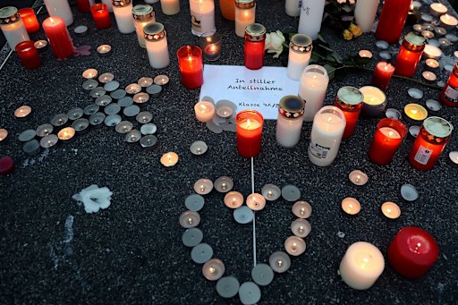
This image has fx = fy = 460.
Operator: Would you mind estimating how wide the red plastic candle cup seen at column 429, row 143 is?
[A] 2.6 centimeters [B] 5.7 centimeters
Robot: [B] 5.7 centimeters
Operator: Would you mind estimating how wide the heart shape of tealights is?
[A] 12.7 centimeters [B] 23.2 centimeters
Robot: [B] 23.2 centimeters
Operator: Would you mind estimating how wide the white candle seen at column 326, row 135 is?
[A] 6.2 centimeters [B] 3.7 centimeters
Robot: [A] 6.2 centimeters
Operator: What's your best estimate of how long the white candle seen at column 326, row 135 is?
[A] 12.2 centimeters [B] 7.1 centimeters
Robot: [A] 12.2 centimeters
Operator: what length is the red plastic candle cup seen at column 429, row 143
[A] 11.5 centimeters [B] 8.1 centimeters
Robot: [A] 11.5 centimeters
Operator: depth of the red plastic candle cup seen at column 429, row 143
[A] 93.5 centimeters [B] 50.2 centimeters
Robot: [A] 93.5 centimeters
